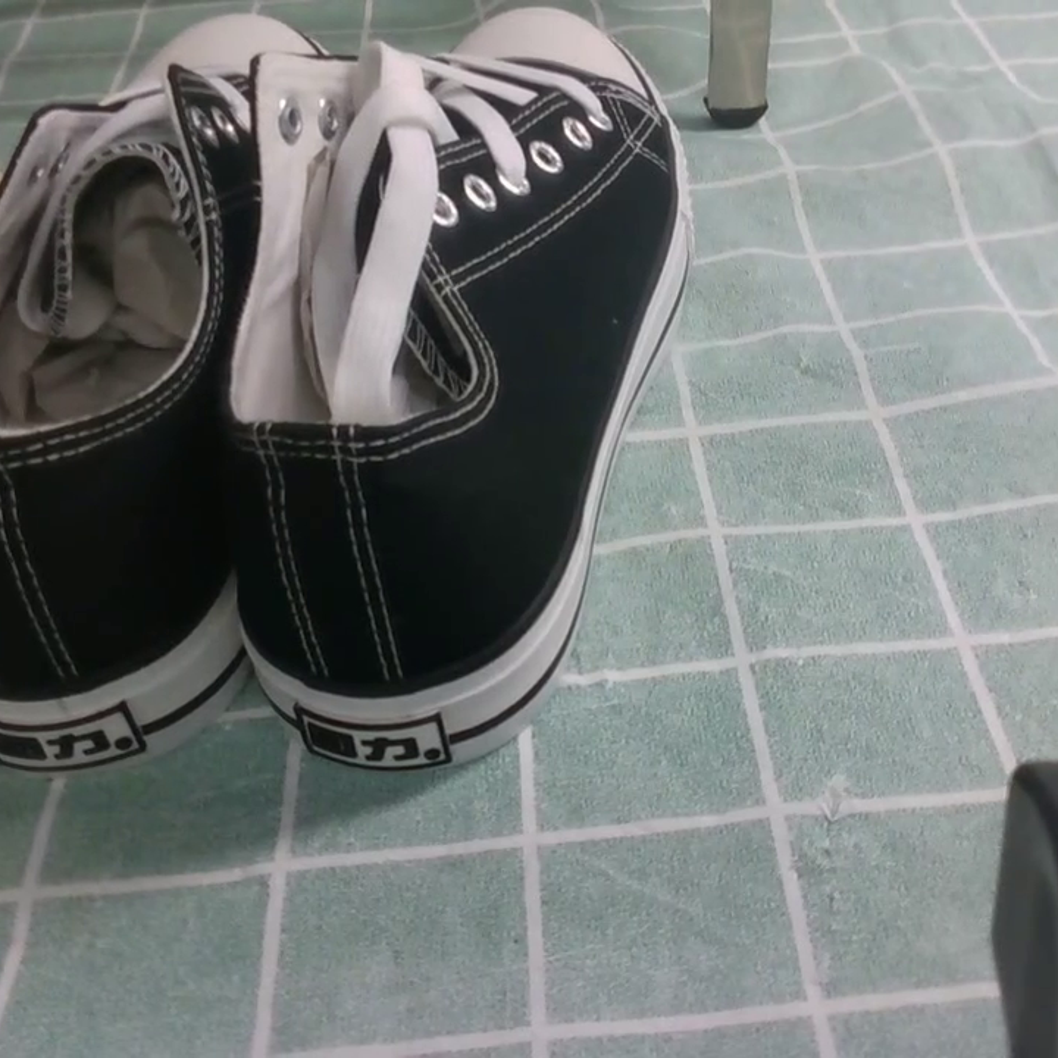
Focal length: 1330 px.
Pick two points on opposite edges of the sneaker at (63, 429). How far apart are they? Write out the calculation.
Physical span ≈ 13.9 cm
Edge pixels: (54, 772), (73, 104)
Span in the image = √((73 - 54)² + (772 - 104)²) = 668 px
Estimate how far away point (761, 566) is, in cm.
30.9
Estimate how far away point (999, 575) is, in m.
0.302
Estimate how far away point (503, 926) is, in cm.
24.7
